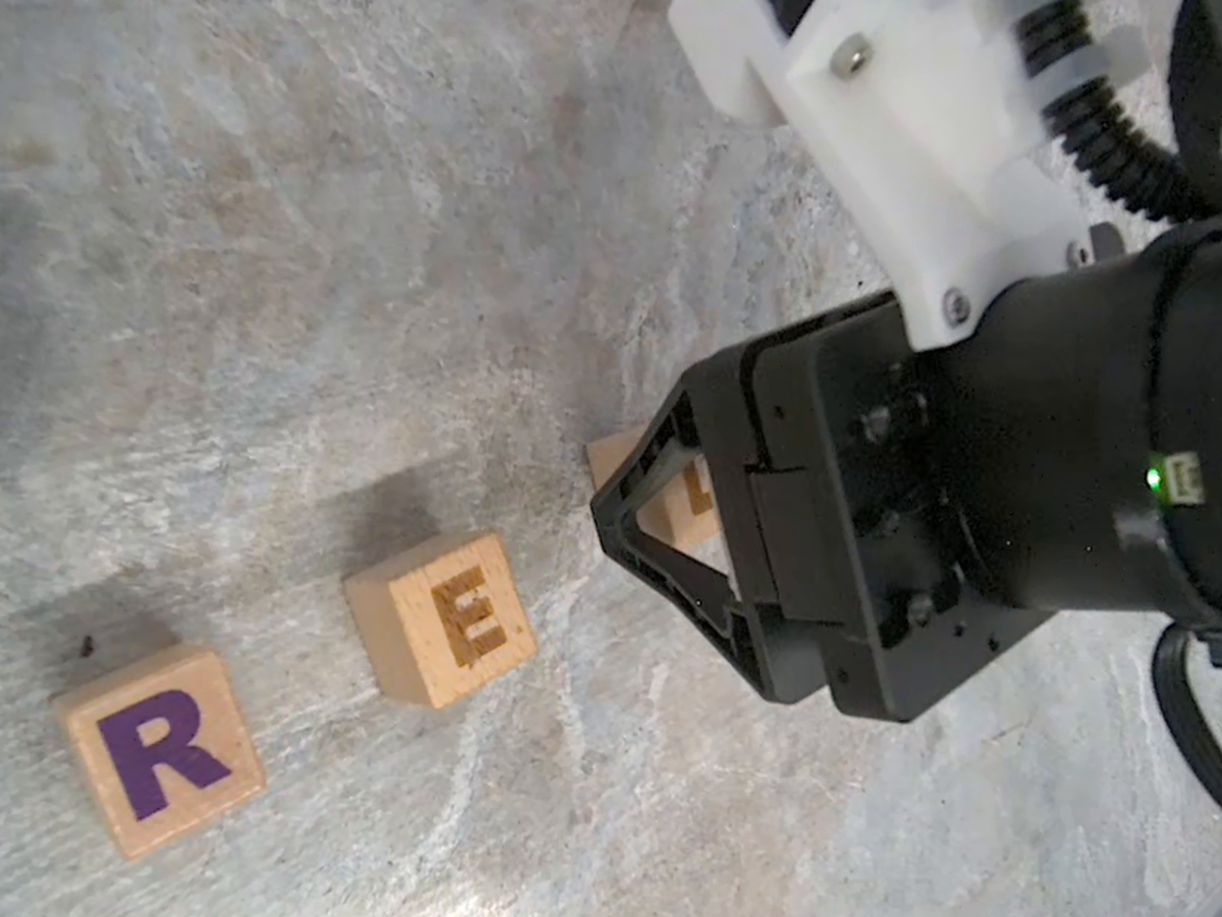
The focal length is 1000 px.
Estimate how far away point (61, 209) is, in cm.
21.2
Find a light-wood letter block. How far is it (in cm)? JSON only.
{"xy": [432, 604], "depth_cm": 22.4}
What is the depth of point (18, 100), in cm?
20.8
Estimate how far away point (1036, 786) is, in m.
0.391
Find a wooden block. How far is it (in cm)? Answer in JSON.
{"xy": [154, 722], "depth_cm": 19.2}
